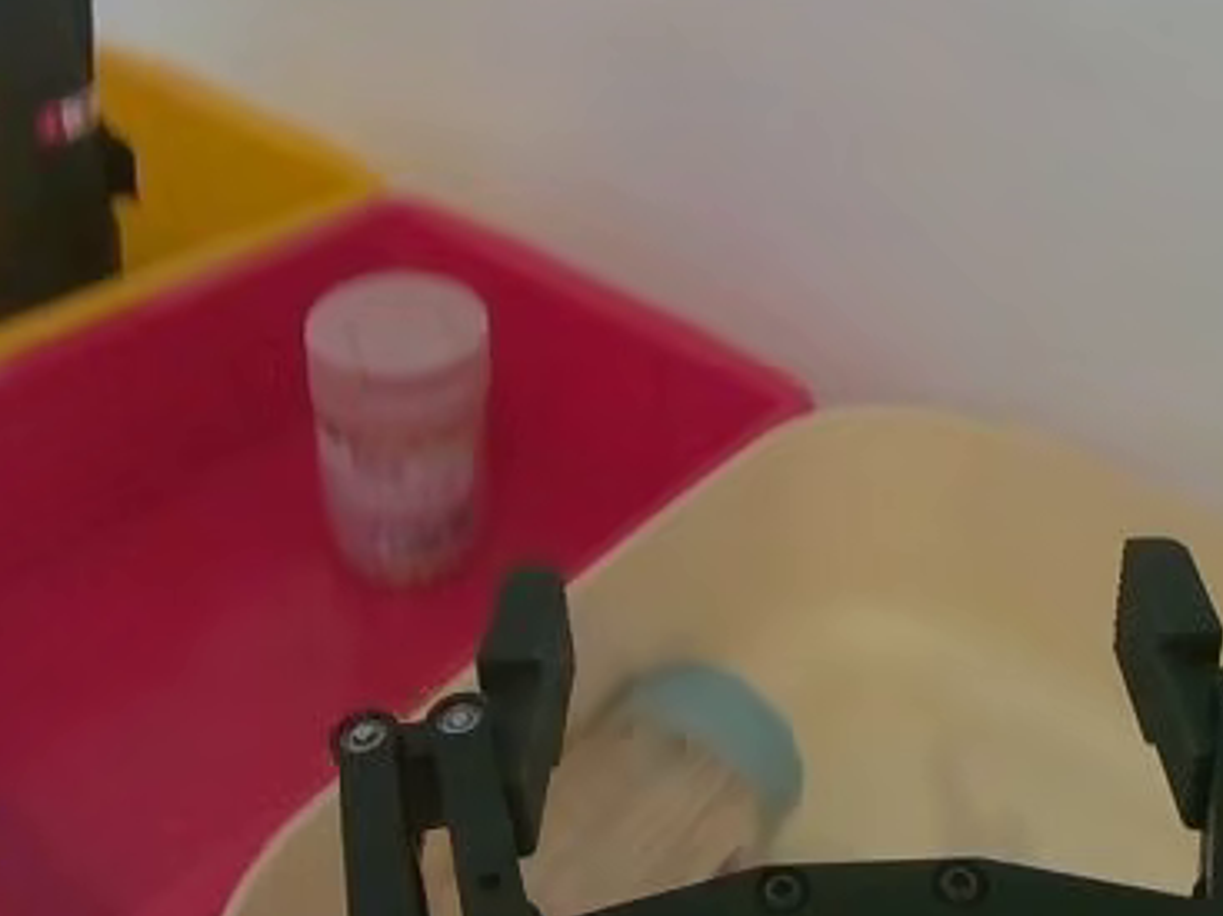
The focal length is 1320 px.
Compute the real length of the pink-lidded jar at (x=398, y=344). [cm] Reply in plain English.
Tip to tip, the pink-lidded jar at (x=398, y=344) measures about 9.0 cm.
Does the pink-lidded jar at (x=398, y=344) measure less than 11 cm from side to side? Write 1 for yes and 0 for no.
1
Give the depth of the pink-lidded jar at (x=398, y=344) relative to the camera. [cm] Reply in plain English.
From the look of it, the pink-lidded jar at (x=398, y=344) is 35.2 cm from the camera.
